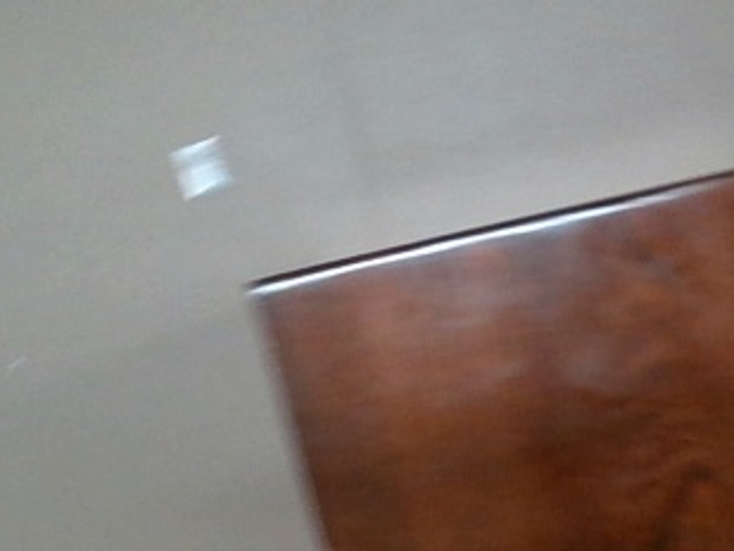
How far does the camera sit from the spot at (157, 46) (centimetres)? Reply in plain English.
The distance between the lens and the spot at (157, 46) is 58.3 centimeters.

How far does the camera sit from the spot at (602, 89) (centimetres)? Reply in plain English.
The distance between the lens and the spot at (602, 89) is 55.7 centimeters.

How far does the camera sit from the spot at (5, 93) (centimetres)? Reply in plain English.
The distance between the lens and the spot at (5, 93) is 59.4 centimeters.

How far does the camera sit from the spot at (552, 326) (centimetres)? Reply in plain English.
The distance between the lens and the spot at (552, 326) is 35.9 centimeters.

